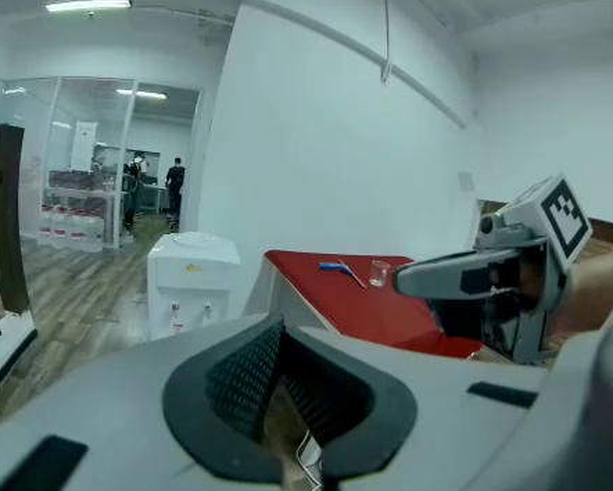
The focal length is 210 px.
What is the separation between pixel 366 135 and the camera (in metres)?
1.25

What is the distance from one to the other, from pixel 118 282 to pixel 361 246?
2229mm

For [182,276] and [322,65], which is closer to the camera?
[182,276]

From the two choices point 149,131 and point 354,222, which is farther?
point 149,131

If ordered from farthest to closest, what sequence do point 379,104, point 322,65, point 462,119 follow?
point 462,119 > point 379,104 > point 322,65

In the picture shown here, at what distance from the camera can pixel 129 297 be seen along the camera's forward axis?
1441 millimetres

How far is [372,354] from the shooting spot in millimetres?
75

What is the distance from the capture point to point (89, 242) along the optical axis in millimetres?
1867

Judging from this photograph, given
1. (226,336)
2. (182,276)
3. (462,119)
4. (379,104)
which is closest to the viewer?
(226,336)

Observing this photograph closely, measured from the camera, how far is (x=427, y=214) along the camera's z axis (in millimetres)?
1715

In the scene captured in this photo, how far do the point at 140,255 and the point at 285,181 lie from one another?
2418mm

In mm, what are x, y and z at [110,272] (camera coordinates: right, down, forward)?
(-2046, 338, 1663)

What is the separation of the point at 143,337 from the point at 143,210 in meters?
4.50

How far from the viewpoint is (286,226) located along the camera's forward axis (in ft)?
3.87

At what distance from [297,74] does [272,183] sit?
0.65 meters

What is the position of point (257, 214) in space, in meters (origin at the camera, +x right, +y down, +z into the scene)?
(-0.262, -0.166, 1.085)

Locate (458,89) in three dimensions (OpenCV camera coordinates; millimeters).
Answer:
(1583, -1506, 1558)

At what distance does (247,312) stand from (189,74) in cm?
308.6

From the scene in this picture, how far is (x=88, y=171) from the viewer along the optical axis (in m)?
1.86

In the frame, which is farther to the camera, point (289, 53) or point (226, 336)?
point (289, 53)

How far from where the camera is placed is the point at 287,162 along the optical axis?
1.08 metres

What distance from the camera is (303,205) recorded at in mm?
1185

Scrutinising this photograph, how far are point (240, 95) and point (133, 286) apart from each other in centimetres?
192.2
